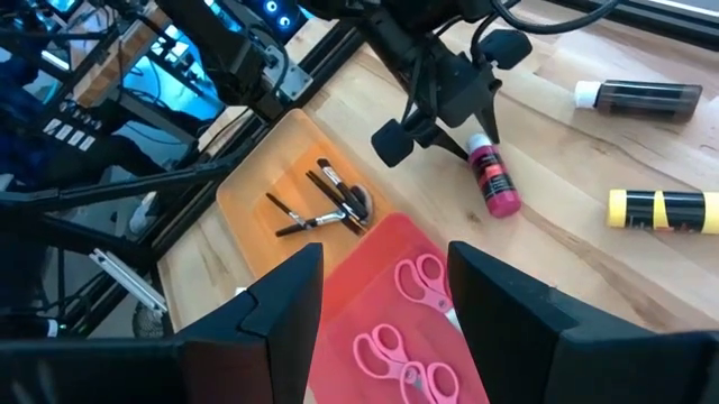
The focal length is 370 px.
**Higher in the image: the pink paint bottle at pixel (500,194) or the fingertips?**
In the image, the pink paint bottle at pixel (500,194) appears higher than the fingertips.

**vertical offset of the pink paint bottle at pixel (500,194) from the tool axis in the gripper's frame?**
You'd move 0.070 meters down.

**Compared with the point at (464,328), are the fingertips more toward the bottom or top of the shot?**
The fingertips are closer to the top edge than the point at (464,328).

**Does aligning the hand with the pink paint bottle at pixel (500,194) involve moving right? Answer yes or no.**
yes

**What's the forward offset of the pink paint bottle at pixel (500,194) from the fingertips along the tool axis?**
Estimated 0.255 meters.

